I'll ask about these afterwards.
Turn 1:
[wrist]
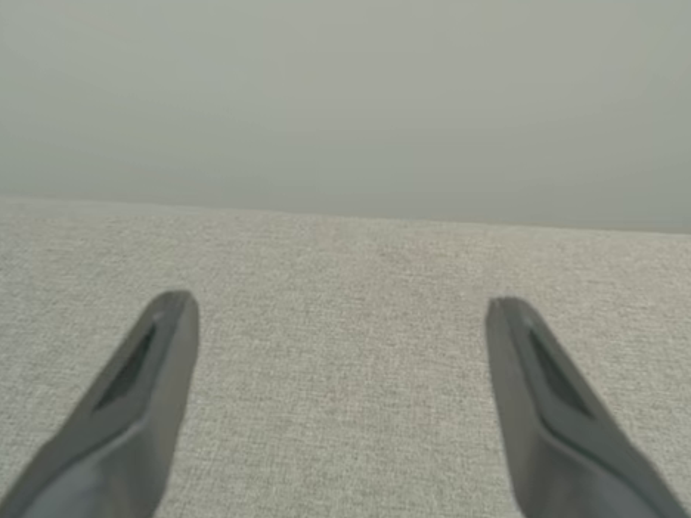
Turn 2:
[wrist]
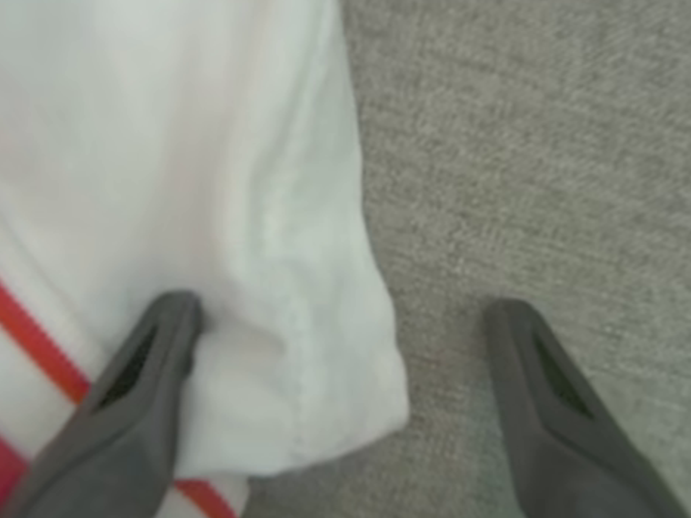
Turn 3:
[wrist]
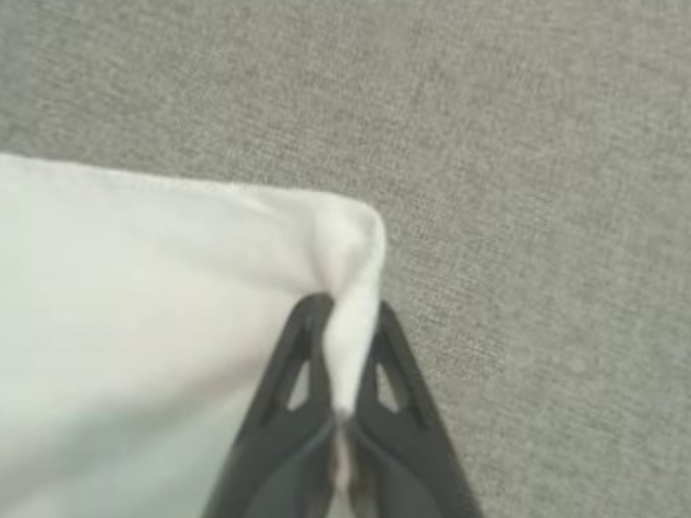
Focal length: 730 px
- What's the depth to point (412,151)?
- 18.5 centimeters
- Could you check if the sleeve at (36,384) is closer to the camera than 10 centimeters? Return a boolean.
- False
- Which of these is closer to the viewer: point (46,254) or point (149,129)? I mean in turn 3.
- Point (46,254)
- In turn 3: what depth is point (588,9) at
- 20.8 centimeters
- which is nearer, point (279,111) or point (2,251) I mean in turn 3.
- Point (2,251)
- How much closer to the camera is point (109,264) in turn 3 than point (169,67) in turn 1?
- 51.7 centimeters
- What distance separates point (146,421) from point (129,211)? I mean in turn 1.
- 41.0 centimeters
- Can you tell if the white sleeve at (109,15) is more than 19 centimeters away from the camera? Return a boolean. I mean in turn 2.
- False
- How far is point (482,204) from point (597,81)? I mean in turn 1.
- 14.9 centimeters
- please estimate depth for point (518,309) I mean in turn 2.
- 9.3 centimeters
